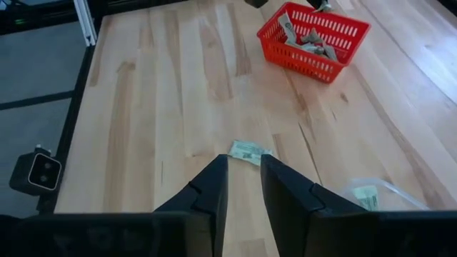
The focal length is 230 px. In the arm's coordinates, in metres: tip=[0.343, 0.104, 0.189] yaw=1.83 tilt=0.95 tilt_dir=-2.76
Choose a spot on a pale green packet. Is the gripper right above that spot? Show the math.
Pale green packet: pixel (365, 193)
Going straight down, the gripper lands at: (263, 234)
Error right in the image ~ 0.114 m
Error up in the image ~ 0.034 m
Image right, in the arm's axes = (cos(yaw), sin(yaw)) = (cos(1.83), sin(1.83)) = (-0.256, 0.967)
Image up, in the arm's axes = (-sin(yaw), cos(yaw)) = (-0.967, -0.256)
Move = error right * image right + error up * image up = 0.114 * (-0.256, 0.967) + 0.034 * (-0.967, -0.256) = (-0.062, 0.102) m
Target = tip + move = (0.343, 0.104) + (-0.062, 0.102) = (0.281, 0.206) m
Length of the move = sqrt((-0.062)**2 + 0.102**2) = 0.119 m
Lined up (within 0.02 m)? 0.119 >= 0.02, so no
